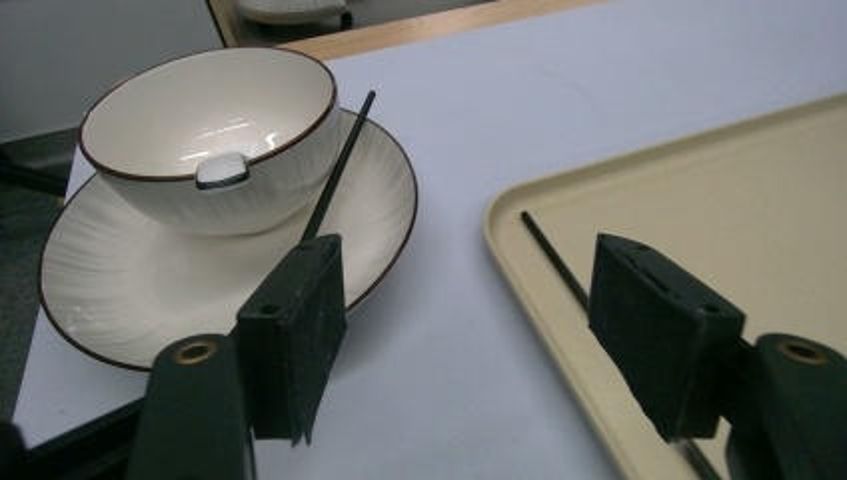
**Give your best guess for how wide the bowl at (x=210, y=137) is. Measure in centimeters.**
My estimate is 11.0 centimeters.

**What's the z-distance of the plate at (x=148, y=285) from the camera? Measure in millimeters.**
Roughly 219 millimeters from the viewpoint.

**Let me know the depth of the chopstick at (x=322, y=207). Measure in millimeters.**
209 millimeters, roughly.

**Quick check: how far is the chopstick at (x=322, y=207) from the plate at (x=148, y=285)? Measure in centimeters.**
Looks like 9.9 centimeters.

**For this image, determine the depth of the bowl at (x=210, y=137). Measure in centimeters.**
Maybe 24.6 centimeters.

